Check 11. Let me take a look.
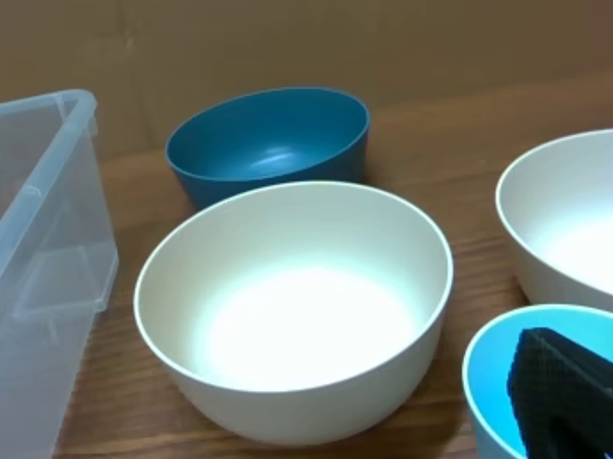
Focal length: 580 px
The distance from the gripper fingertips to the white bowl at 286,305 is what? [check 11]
0.287m
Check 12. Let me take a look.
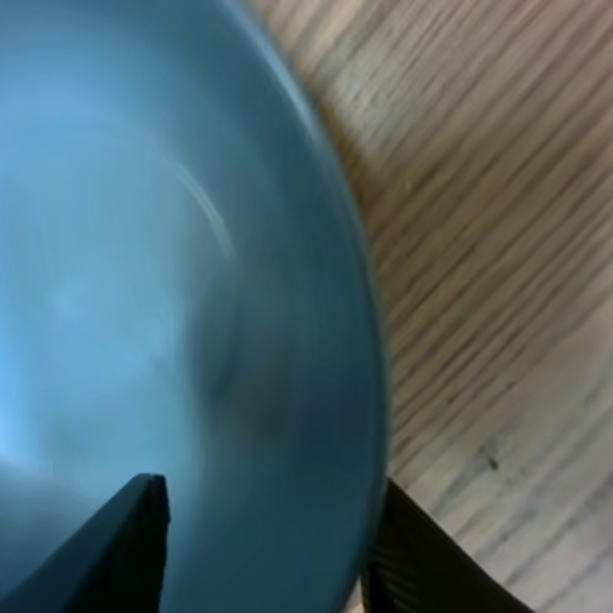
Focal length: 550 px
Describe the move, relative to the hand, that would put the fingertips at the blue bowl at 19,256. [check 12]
left by 0.061m, up by 0.022m, forward by 0.065m
